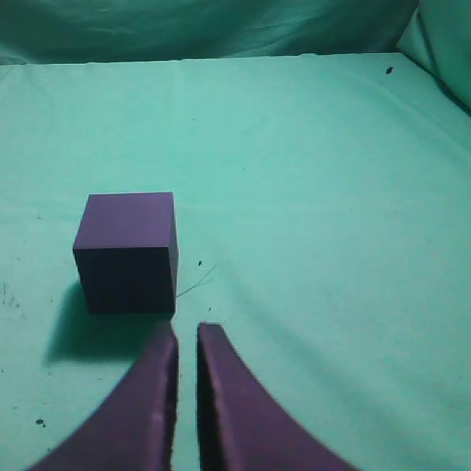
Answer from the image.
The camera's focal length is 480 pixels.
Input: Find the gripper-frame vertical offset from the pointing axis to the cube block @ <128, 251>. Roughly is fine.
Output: You'd move 5 centimeters down.
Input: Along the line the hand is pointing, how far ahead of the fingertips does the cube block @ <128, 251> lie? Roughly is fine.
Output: I'd say 14 centimeters.
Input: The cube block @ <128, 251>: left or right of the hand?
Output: Should be left.
